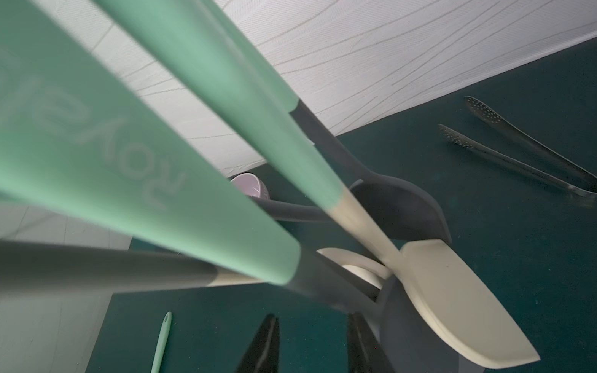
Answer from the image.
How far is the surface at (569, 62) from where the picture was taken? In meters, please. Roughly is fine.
about 0.33 m
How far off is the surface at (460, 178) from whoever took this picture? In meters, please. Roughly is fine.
about 0.35 m
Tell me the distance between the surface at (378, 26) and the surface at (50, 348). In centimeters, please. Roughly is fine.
about 89 cm
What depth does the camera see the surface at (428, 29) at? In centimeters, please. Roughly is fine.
about 34 cm
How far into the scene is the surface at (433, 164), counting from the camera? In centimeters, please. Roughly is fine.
about 38 cm
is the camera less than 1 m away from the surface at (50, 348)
yes
